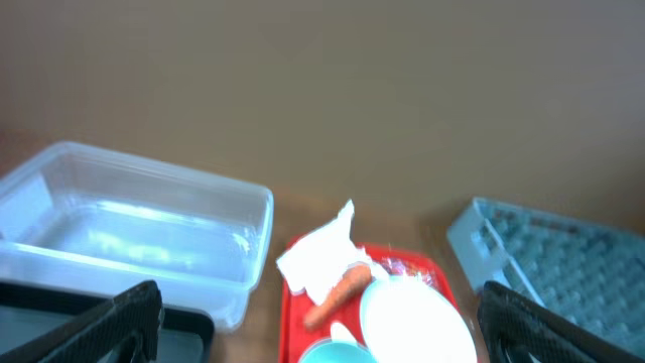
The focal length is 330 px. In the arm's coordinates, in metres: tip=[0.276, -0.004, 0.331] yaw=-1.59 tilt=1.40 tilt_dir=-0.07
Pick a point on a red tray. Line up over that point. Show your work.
Red tray: pixel (296, 338)
Going straight down, the gripper lands: below the picture
Error right in the picture ≈ 0.066 m
Error up in the picture ≈ 0.171 m
Picture right, in the arm's axes = (cos(yaw), sin(yaw)) = (cos(-1.59), sin(-1.59)) = (-0.019, -1.000)
Picture up, in the arm's axes = (-sin(yaw), cos(yaw)) = (1.000, -0.019)
Move = error right · picture right + error up · picture up = 0.066 · (-0.019, -1.000) + 0.171 · (1.000, -0.019) = (0.170, -0.069) m
Goal = tip + move = (0.276, -0.004) + (0.170, -0.069) = (0.446, -0.073) m
Length of the move = √(0.170² + (-0.069)²) = 0.183 m
Lined up before moving (within 0.02 m)? 0.183 ≥ 0.02, so no
